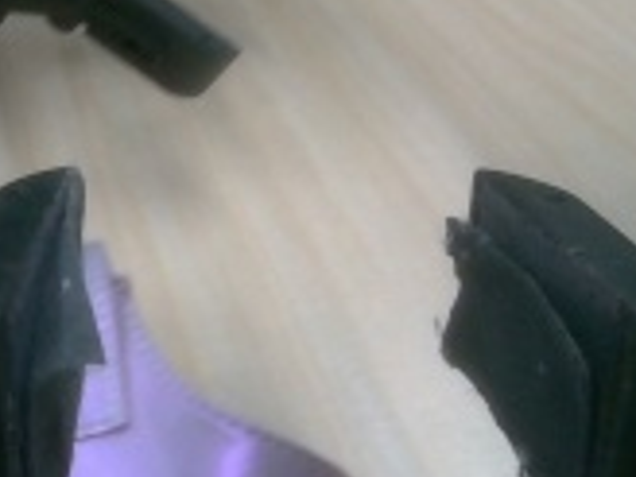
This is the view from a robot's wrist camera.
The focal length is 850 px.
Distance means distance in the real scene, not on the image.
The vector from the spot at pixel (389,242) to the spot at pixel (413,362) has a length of 3.9 centimeters.
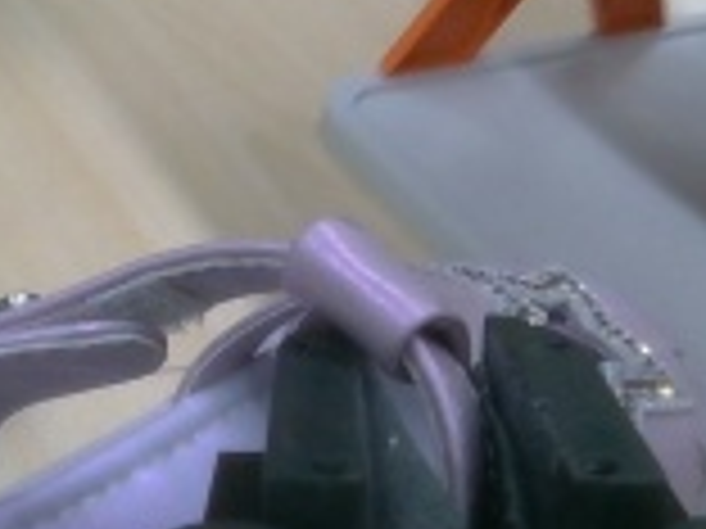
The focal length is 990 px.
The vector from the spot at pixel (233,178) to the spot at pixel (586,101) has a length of 13.9 centimeters.
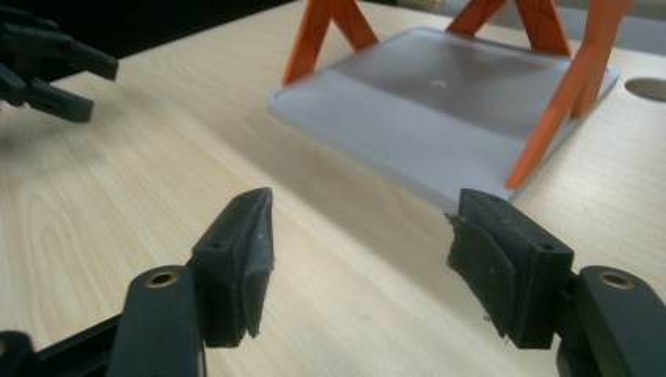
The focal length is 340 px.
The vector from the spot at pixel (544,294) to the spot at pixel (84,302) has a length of 22.7 centimeters.
